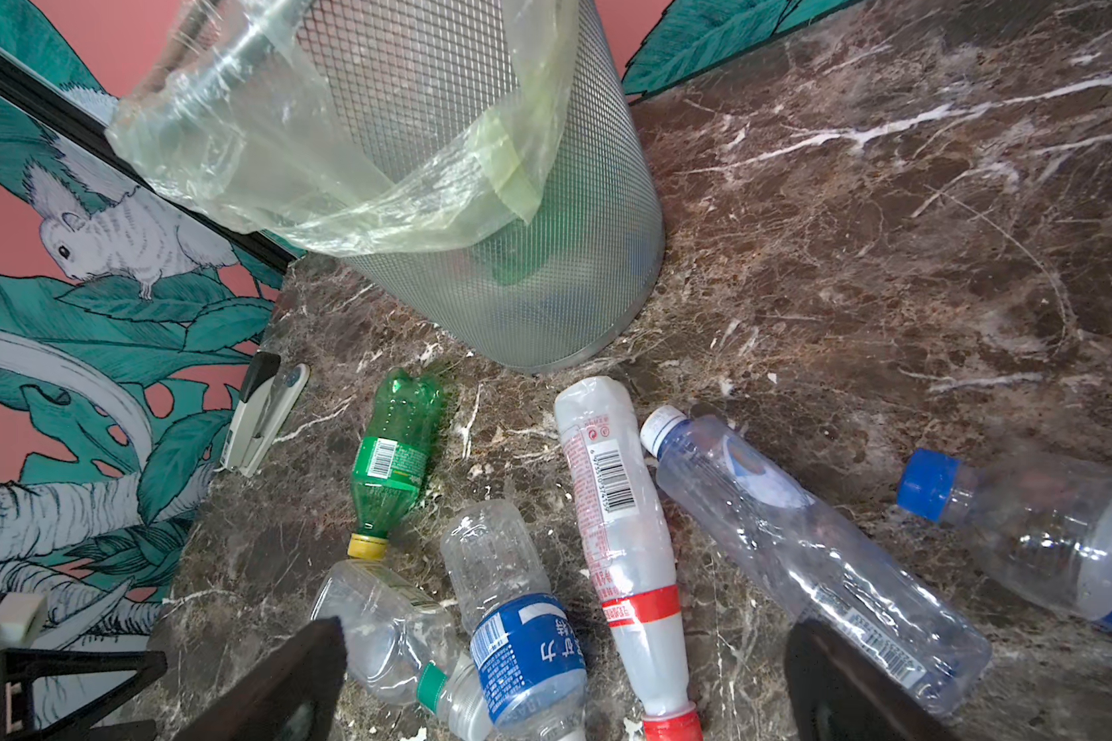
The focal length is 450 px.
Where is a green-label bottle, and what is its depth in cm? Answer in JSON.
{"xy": [388, 470], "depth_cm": 38.5}
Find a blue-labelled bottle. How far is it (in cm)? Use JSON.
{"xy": [1086, 537], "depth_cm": 16.8}
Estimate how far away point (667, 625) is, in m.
0.248
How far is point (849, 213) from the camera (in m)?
0.321
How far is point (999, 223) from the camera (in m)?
0.273
